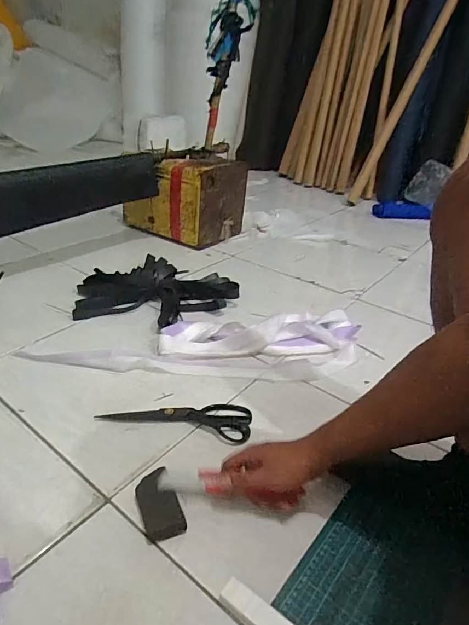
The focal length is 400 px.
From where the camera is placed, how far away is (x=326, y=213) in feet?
5.887

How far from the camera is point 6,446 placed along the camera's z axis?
0.536m

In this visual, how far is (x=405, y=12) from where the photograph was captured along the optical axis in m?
2.052

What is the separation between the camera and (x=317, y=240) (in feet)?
4.839

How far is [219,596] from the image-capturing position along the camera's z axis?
406mm

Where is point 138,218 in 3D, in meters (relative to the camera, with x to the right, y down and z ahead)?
(-0.314, -0.298, 1.303)

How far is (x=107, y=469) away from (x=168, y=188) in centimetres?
90.0

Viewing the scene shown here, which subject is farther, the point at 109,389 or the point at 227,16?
the point at 227,16

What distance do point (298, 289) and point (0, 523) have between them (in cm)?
84.4

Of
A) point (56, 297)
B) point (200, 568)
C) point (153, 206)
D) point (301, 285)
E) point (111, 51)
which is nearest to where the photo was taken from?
point (200, 568)

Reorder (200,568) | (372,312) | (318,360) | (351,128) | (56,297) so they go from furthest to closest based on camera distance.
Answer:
(351,128) → (372,312) → (56,297) → (318,360) → (200,568)

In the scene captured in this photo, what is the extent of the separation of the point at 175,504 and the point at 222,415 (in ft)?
0.596

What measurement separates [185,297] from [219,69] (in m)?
0.718

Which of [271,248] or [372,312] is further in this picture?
[271,248]

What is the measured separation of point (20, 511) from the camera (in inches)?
17.95

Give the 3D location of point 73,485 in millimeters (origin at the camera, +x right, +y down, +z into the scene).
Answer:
(-217, 232, 502)

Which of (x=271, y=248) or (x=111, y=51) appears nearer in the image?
(x=271, y=248)

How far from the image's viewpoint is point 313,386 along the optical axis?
2.419ft

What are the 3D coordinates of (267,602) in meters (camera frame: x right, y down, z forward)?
(0.035, 0.308, 0.405)

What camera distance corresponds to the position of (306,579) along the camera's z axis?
42.8 centimetres

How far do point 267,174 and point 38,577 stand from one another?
2197 millimetres

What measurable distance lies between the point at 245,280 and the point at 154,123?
152.8cm

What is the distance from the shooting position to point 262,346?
2.621ft
